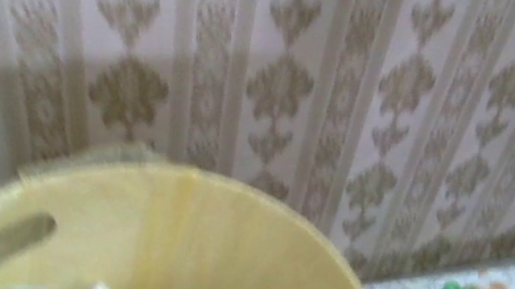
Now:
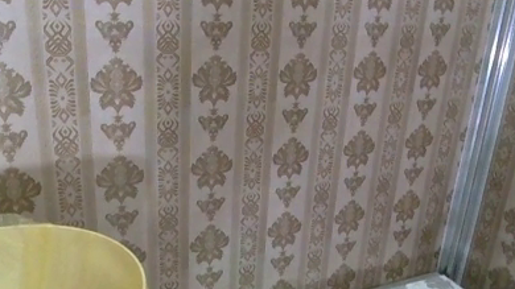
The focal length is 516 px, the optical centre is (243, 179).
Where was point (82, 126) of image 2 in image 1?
[243, 1]
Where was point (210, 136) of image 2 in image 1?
[419, 39]
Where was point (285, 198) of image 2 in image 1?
[483, 136]
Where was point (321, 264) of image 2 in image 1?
[493, 221]
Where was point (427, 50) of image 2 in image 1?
out of view
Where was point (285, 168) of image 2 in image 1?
[501, 96]
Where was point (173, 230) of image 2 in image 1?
[331, 164]
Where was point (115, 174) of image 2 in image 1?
[274, 81]
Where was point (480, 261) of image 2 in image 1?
out of view
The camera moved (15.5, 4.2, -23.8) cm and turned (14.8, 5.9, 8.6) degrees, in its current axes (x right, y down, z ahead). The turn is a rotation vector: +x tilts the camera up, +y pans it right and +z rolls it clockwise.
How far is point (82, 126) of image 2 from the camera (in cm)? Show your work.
In image 1: (243, 1)
Lens distortion: small
With the camera's turn undone = (243, 1) rotated by (-14.8, -5.9, -8.6) degrees = (175, 145)
Shift in x = 175 - 82 = 93 px
Pixels from centre = 175 - 243 = -68 px
Depth = (focal length * move right - pixels from centre * move ahead) / shift = (516 * 15.5 - (-68) * (-23.8)) / 93 = (7998 - 1618.4) / 93 = 6379.6 / 93 = 68.6 cm
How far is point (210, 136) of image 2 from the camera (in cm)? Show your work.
In image 1: (419, 39)
Lens distortion: small
With the camera's turn undone = (419, 39) rotated by (-14.8, -5.9, -8.6) degrees = (344, 158)
Shift in x = 344 - 210 = 134 px
Pixels from centre = 344 - 243 = 101 px
Depth = (focal length * move right - pixels from centre * move ahead) / shift = (516 * 15.5 - 101 * (-23.8)) / 134 = (7998 - (-2403.8)) / 134 = 10401.8 / 134 = 77.6 cm
